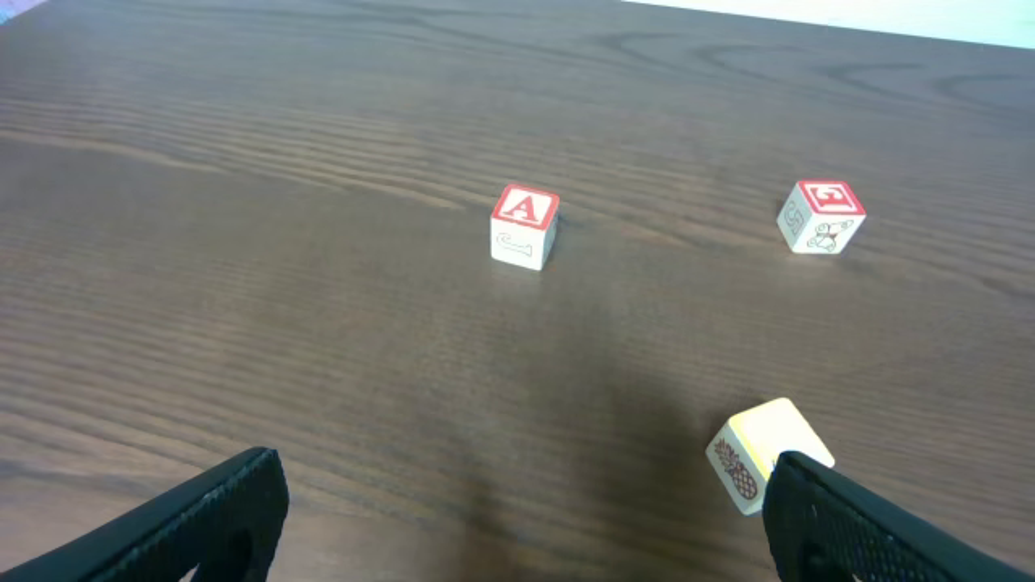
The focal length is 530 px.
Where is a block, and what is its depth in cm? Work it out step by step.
Pixel: (767, 430)
Edges: (720, 479), (808, 425)
Apparent size = √((808 − 720)² + (479 − 425)²) = 103 px
Actual size ≈ 4.1 cm
Distance from the camera = focal length × actual size / apparent size = 530 × 4.1 / 103 = 21.1 cm
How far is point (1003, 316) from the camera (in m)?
0.283
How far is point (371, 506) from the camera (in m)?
0.206
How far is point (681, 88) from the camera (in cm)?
42.3
